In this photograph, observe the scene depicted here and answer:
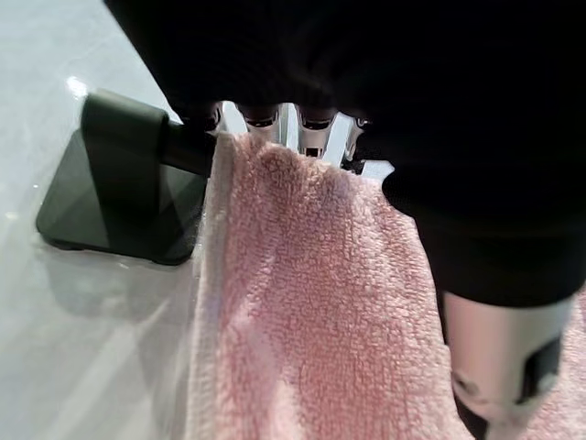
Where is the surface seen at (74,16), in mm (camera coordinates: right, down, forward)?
(-147, -145, 186)

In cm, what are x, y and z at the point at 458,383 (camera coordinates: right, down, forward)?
(4.5, 4.1, 8.1)

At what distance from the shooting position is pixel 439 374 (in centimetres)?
13.8

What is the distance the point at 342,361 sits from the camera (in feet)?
0.45

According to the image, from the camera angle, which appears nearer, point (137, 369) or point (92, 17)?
point (137, 369)

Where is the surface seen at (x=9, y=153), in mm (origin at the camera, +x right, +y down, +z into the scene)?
(-146, -42, 144)

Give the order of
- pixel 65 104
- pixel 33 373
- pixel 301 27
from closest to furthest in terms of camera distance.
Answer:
pixel 301 27, pixel 33 373, pixel 65 104

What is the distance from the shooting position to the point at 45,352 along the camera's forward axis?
125 millimetres

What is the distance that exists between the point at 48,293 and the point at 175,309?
0.06 metres

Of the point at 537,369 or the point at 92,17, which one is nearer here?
the point at 537,369

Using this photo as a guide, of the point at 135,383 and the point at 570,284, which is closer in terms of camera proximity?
the point at 570,284

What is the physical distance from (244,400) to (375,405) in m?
0.06

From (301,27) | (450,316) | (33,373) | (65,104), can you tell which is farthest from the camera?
(65,104)

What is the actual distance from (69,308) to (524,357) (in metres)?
0.17

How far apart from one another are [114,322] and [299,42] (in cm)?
14.5

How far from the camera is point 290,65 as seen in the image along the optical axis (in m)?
0.07

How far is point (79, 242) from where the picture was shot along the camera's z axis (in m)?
0.14

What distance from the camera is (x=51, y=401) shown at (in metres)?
0.12

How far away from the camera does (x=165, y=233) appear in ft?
0.51

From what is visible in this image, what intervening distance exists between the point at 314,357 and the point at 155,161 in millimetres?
115

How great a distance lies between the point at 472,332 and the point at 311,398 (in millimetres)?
94

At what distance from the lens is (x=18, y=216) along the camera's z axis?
0.450 feet

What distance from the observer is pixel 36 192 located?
0.14 metres
